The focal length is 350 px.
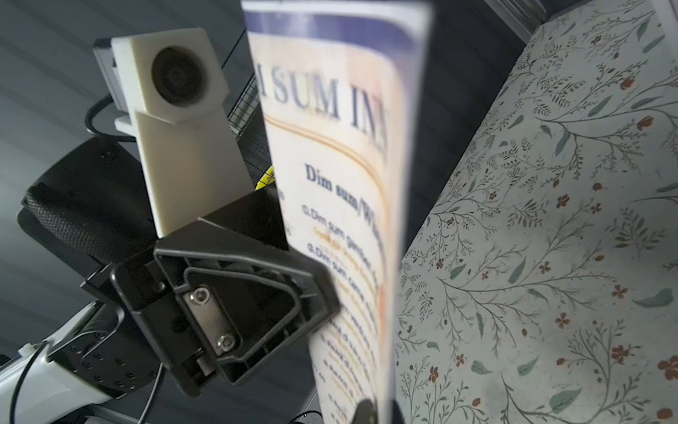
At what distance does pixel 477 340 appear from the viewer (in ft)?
1.261

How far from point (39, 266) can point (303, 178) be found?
677mm

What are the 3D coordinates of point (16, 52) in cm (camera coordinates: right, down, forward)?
(-45.0, -21.0, 56.3)

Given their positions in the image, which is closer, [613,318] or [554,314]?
[613,318]

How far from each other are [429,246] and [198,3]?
515 mm

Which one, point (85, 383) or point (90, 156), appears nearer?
point (90, 156)

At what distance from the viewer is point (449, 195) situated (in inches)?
24.37

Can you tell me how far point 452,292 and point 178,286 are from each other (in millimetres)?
396

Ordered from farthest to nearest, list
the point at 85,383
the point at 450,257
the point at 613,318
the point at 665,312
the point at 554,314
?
the point at 450,257
the point at 554,314
the point at 85,383
the point at 613,318
the point at 665,312

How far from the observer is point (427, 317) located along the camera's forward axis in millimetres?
489

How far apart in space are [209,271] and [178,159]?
0.176 ft

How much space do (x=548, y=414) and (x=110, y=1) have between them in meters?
0.739

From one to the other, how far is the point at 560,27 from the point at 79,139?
0.793 meters

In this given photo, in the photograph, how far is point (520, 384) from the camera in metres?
0.309

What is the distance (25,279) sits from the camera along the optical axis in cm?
60.5

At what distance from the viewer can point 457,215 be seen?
559 mm

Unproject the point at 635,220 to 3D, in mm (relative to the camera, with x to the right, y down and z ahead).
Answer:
(268, 7, 285)

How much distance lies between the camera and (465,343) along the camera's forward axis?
399mm

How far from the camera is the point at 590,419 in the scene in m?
0.242

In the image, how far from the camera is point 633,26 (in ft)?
1.339

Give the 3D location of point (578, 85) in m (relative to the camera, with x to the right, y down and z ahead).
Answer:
(0.332, -0.163, 0.449)

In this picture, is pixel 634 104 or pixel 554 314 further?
pixel 634 104

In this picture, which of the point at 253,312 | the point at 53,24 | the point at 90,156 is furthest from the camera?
the point at 53,24
